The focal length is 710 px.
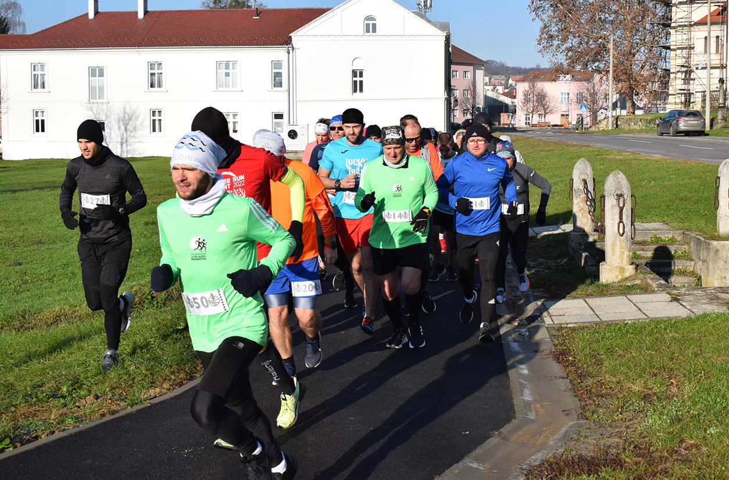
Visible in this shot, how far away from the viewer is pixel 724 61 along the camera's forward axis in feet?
226

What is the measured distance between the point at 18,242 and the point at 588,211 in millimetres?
12385

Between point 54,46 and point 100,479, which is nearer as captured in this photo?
point 100,479

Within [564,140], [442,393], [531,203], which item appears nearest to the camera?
[442,393]

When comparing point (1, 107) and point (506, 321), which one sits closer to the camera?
point (506, 321)

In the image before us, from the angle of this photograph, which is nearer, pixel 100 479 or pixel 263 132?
pixel 100 479

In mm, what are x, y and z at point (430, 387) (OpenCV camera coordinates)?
(550, 1229, 5887)

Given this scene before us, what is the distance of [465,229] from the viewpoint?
23.7ft

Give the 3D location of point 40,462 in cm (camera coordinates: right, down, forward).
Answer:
(-208, 144, 455)

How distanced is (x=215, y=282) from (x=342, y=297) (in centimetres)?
592

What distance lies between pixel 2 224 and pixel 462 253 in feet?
52.1

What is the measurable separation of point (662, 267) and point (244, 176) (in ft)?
26.0

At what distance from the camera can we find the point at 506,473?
165 inches

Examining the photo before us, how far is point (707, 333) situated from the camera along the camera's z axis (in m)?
6.43

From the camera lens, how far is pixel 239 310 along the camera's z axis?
3.81 metres

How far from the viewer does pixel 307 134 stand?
5019cm

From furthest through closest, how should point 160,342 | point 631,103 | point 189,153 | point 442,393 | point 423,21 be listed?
point 631,103
point 423,21
point 160,342
point 442,393
point 189,153

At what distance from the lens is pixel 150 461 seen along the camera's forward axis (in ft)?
14.9

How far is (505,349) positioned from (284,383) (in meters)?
2.84

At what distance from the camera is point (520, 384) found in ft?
19.2

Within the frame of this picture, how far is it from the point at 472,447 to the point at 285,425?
1332 mm

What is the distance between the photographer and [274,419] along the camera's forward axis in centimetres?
528

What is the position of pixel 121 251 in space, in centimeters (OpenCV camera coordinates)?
(-220, 10, 639)
